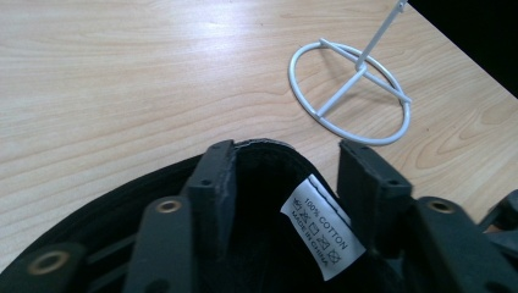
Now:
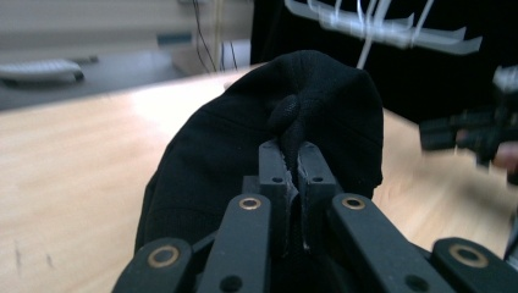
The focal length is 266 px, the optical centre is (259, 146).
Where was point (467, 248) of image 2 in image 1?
on the gripper
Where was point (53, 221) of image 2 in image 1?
out of view
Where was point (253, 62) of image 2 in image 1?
out of view
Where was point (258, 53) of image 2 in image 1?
out of view
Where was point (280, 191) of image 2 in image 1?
on the gripper
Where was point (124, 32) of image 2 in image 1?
out of view
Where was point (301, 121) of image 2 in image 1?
moved
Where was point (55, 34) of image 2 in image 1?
out of view
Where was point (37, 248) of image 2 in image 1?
out of view
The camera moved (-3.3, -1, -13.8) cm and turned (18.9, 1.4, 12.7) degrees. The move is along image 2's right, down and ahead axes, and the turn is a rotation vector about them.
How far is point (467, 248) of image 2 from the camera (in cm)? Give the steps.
In image 1: it moves with the camera, so can't triangulate
Depth ≈ 5.5 cm
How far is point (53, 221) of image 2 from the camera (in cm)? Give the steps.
In image 1: out of view, so can't triangulate
Depth ≈ 27.3 cm
